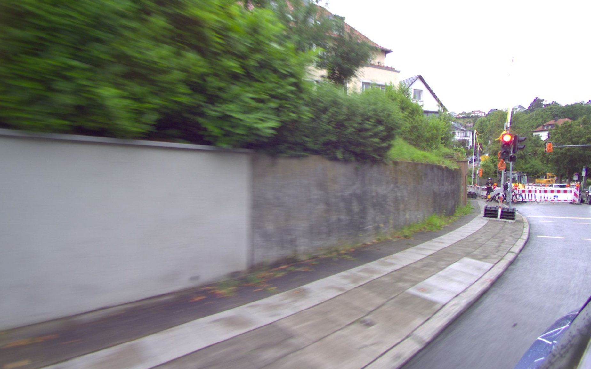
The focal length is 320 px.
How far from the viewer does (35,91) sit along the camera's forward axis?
2.67 meters

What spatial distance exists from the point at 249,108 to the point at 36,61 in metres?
2.21

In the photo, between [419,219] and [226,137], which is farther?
[419,219]

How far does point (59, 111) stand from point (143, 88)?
796 millimetres

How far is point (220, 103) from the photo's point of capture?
377cm

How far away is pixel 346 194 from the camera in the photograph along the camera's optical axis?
6277 mm

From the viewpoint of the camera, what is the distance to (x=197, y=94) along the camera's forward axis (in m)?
3.85

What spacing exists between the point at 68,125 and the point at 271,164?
8.61ft

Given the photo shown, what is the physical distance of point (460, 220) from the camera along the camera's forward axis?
36.3 ft

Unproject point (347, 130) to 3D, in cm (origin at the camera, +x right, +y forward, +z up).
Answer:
(95, 575, 94)

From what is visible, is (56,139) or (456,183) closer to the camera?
(56,139)

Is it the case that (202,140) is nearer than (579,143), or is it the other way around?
(202,140)

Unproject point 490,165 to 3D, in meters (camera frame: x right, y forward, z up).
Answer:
(43.31, 70.92, 4.13)

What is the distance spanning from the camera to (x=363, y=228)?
6685mm

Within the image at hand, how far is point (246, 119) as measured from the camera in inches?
156

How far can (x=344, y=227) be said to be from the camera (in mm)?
6159

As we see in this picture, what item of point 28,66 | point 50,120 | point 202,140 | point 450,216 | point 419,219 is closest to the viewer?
point 28,66

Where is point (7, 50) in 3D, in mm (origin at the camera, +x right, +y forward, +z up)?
(-2306, 2518, 1038)

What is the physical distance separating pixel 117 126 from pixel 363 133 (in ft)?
14.4

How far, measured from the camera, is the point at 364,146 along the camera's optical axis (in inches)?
249

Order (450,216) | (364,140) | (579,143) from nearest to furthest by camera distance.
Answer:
1. (364,140)
2. (450,216)
3. (579,143)

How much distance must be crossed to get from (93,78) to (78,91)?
0.18 metres

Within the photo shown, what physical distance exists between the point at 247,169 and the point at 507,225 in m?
9.42
